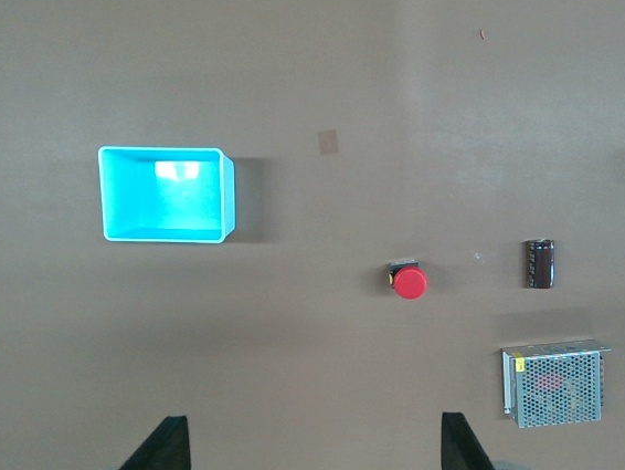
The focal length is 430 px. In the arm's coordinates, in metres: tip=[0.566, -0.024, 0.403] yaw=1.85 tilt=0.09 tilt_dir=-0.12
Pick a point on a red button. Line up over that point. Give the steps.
Red button: pixel (411, 280)
Where the gripper would land: (347, 257)
Gap right in the picture ≈ 0.076 m
Gap up in the picture ≈ -0.017 m
Picture right, in the arm's axes = (cos(yaw), sin(yaw)) = (cos(1.85), sin(1.85)) = (-0.276, 0.961)
Picture up, in the arm's axes = (-sin(yaw), cos(yaw)) = (-0.961, -0.276)
Move = gap right · picture right + gap up · picture up = 0.076 · (-0.276, 0.961) + (-0.017) · (-0.961, -0.276) = (-0.005, 0.078) m
Goal = tip + move = (0.566, -0.024) + (-0.005, 0.078) = (0.561, 0.054) m
Distance to move = √((-0.005)² + 0.078²) = 0.078 m
Lined up before moving (within 0.02 m)? 0.078 ≥ 0.02, so no
